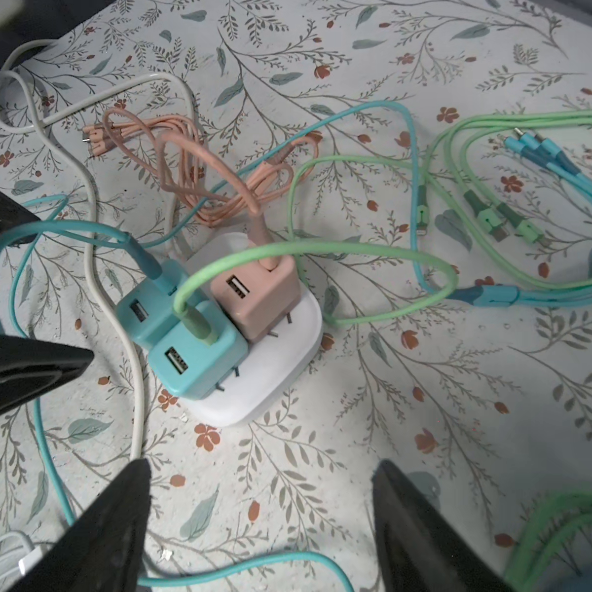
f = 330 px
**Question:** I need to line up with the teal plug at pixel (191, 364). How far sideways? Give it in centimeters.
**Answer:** Measured left/right from the fingertips, the teal plug at pixel (191, 364) sits 3.0 centimeters left.

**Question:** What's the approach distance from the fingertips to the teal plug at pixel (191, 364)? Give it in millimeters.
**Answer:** Measured along the approach axis, the fingertips are short of the teal plug at pixel (191, 364) by 58 millimeters.

